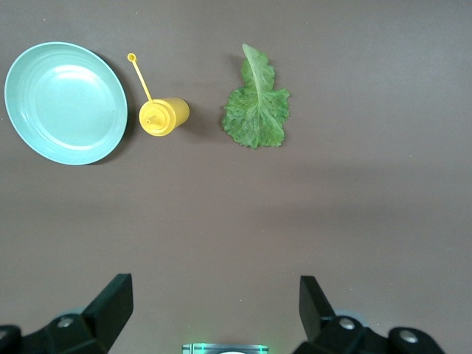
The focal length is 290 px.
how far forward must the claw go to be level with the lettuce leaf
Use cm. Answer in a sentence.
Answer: The fingertips would draw even with the lettuce leaf after a forward move of 33.5 centimeters.
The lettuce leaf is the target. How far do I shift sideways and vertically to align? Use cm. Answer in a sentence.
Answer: The horizontal and vertical correction to target the lettuce leaf is 4.5 centimeters to the right and 13.9 centimeters up.
